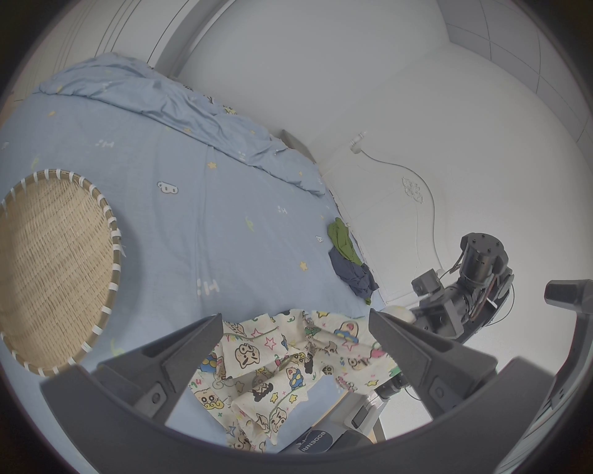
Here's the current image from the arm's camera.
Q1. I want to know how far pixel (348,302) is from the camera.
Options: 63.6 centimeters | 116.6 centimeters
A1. 63.6 centimeters

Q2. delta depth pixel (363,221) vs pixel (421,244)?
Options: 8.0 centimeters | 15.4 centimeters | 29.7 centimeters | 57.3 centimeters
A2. 29.7 centimeters

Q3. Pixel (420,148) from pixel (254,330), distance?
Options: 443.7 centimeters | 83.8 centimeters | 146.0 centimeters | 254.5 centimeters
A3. 146.0 centimeters

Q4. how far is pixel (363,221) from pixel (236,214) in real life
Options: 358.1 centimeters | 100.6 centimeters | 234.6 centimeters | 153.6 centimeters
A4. 100.6 centimeters

